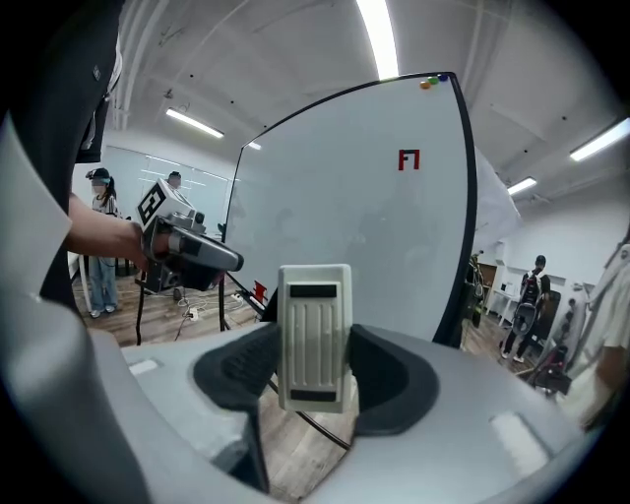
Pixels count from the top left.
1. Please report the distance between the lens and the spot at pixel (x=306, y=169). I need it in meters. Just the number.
0.501
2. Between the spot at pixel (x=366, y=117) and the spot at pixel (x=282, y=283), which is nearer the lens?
spot at pixel (x=282, y=283)
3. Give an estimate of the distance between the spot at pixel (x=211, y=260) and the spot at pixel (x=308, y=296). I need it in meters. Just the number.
0.157
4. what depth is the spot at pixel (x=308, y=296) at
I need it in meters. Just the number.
0.098
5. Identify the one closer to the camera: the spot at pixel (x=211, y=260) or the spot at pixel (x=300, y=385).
spot at pixel (x=300, y=385)
